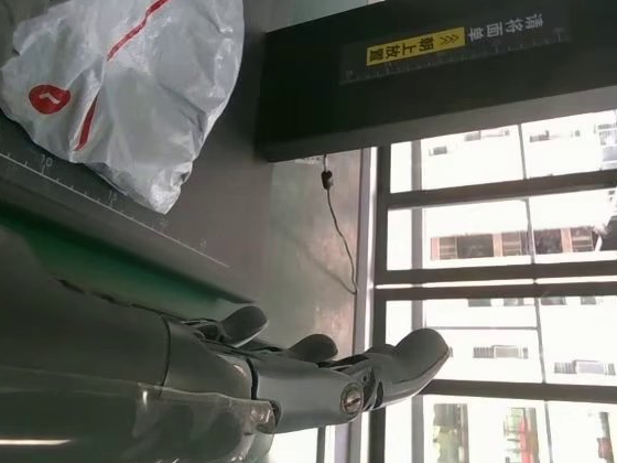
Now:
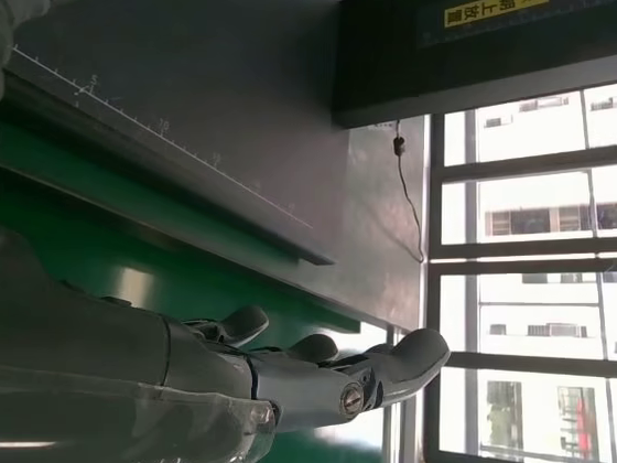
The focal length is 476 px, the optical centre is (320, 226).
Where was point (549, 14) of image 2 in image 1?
[464, 58]
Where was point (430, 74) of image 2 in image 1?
[351, 111]
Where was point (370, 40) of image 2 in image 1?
[295, 74]
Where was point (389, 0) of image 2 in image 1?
[314, 35]
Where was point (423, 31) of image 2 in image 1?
[346, 68]
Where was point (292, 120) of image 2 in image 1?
[207, 155]
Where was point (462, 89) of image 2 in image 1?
[383, 127]
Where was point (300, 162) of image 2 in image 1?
[216, 198]
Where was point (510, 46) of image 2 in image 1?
[429, 87]
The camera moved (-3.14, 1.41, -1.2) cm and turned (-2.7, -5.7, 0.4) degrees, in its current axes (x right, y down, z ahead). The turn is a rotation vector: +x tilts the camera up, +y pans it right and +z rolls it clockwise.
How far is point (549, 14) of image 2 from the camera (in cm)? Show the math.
Same point in image 1: (464, 58)
Lens distortion: small
Without the rotation = (464, 58) rotated by (2.7, 5.7, -0.4) degrees = (519, 24)
Shift in x = 519 - 549 = -30 px
Pixels from centre = 519 - 320 = 199 px
Depth = (focal length · move right - pixels from centre · move ahead) / shift = (476 · (-3.14) - 199 · (-1.2)) / (-30) = (-1494.64 - (-238.8)) / (-30) = -1255.84 / (-30) = 41.9 cm
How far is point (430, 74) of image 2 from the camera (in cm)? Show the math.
Same point in image 1: (351, 111)
Lens distortion: small
Without the rotation = (351, 111) rotated by (2.7, 5.7, -0.4) degrees = (399, 85)
Shift in x = 399 - 430 = -31 px
Pixels from centre = 399 - 320 = 79 px
Depth = (focal length · move right - pixels from centre · move ahead) / shift = (476 · (-3.14) - 79 · (-1.2)) / (-31) = (-1494.64 - (-94.8)) / (-31) = -1399.84 / (-31) = 45.2 cm
